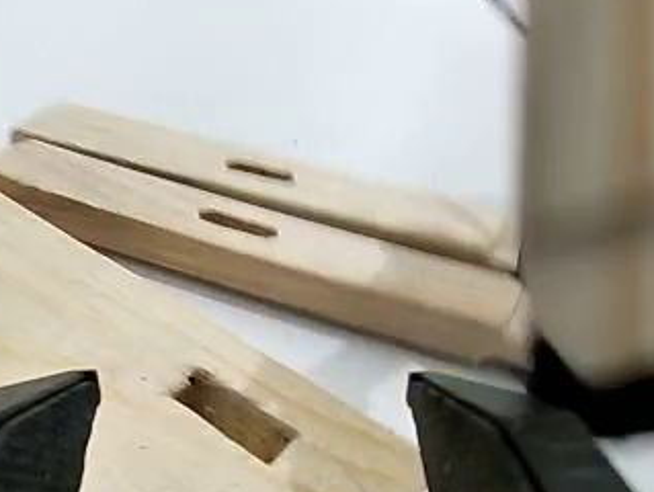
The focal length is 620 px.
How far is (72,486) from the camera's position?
0.08m

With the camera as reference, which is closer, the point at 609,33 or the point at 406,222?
the point at 609,33

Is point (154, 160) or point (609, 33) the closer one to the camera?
point (609, 33)

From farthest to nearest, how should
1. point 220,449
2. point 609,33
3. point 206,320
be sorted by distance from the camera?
point 206,320 → point 220,449 → point 609,33

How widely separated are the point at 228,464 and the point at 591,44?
0.11m

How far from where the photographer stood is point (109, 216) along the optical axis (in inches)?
9.36

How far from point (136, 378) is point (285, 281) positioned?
0.269ft

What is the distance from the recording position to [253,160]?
0.28 metres

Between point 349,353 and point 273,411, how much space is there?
0.212 feet

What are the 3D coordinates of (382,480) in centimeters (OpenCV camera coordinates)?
(1.4, 5.9, 15.2)

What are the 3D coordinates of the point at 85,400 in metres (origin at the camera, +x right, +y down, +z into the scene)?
(-0.036, 0.023, 0.088)

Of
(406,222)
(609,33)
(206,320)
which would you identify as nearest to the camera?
(609,33)

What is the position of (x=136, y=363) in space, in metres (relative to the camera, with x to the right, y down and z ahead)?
(-0.054, 0.033, 0.169)

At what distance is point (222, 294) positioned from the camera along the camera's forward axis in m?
0.24

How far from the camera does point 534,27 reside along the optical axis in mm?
84

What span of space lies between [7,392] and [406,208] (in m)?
0.21

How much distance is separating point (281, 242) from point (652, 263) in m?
0.17

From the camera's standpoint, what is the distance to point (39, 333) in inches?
6.73

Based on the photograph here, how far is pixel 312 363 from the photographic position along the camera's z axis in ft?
0.71

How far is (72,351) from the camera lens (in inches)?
6.61

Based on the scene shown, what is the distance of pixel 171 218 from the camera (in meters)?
0.24

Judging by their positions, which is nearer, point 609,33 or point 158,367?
point 609,33

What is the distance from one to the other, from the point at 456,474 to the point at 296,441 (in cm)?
8.2
